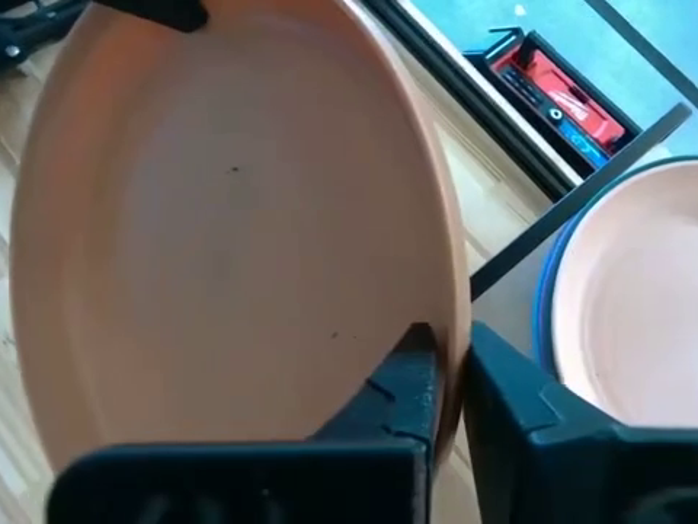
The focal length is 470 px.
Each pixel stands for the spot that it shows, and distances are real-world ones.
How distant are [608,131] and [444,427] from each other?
111.9 centimetres

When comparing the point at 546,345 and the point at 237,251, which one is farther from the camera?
the point at 546,345

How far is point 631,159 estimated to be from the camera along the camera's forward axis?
0.857 ft

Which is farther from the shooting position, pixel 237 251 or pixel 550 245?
pixel 550 245

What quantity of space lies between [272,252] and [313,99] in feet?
0.152

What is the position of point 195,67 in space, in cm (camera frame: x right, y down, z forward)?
(-4.9, -6.2, 15.7)

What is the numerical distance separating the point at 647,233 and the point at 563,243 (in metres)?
0.058

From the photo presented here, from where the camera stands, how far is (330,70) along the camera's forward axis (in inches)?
4.98

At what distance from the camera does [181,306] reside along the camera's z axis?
17.0cm

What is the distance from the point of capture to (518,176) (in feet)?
1.497

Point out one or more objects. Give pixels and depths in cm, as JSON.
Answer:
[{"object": "pale pink plate", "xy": [697, 304], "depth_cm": 23.5}]

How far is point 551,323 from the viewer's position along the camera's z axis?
0.217m

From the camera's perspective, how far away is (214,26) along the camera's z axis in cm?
14.9

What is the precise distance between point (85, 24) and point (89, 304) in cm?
9.9

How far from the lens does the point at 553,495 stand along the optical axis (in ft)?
0.165

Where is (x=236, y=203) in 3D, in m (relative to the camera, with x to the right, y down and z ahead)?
(-0.035, -0.019, 0.154)

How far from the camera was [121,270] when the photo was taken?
7.26 inches

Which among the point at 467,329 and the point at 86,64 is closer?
the point at 467,329
